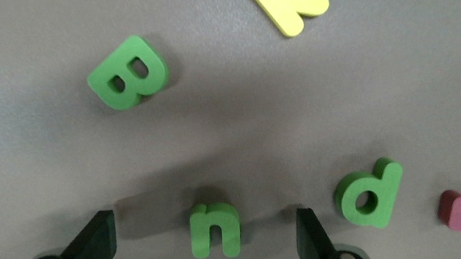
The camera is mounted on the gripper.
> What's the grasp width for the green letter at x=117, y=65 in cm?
3.1 cm or so.
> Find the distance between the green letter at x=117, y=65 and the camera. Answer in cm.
Looks like 13.1 cm.
